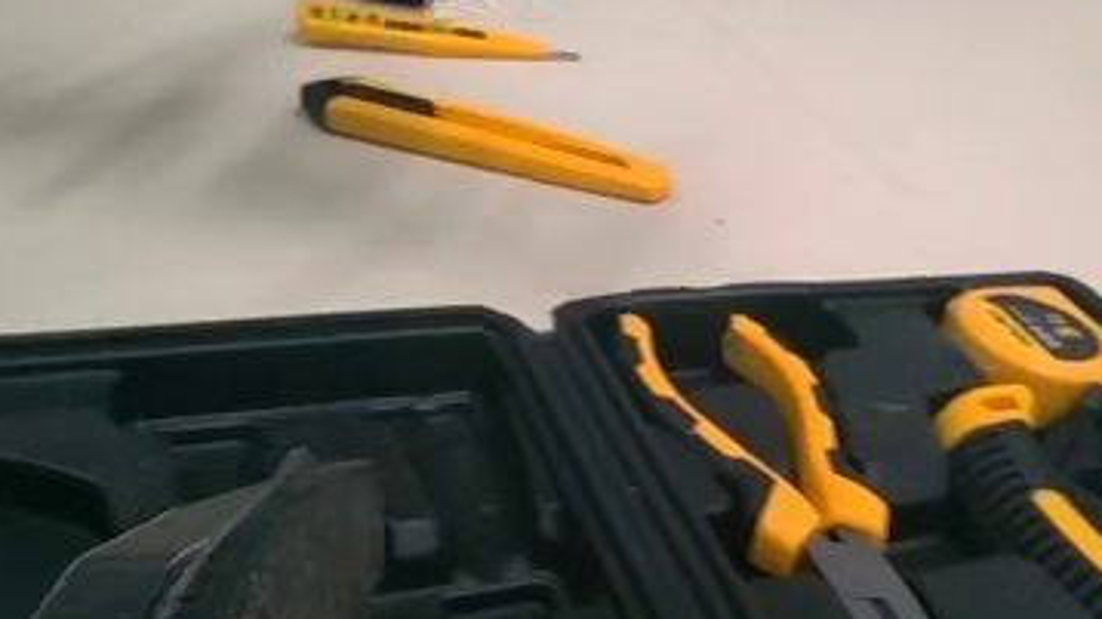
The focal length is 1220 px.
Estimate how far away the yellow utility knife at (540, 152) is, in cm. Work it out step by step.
Actual size ≈ 14.5 cm
Opposite edges: (299, 97), (672, 182)
Size in the image = sqrt((672 - 299)^2 + (182 - 97)^2) = 383 px
Depth = focal length * actual size / size in the image = 1220 * 14.5 / 383 = 46.2 cm
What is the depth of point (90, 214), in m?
0.38
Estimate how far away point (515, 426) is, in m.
0.29
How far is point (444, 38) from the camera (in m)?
0.54
